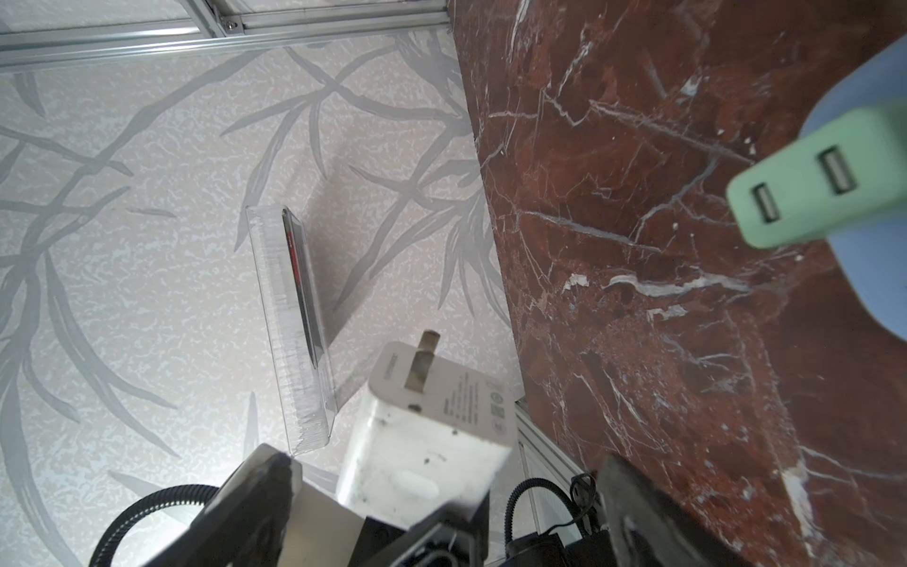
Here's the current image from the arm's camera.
Prompt: Moving the boxy white plug toward the green adapter: is that a move to the left or to the right in this view?
Response: right

Prompt: In this photo, which way must the boxy white plug travel vertically to reach the green adapter: up or down?
Response: up

